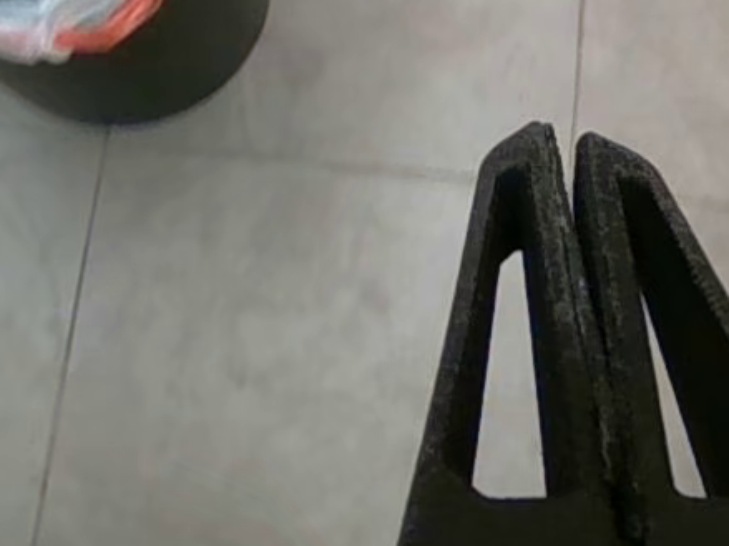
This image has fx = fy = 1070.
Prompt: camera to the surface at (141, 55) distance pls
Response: 60 cm.

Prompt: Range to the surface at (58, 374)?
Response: 69 cm.

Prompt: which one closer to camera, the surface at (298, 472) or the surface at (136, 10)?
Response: The surface at (136, 10).

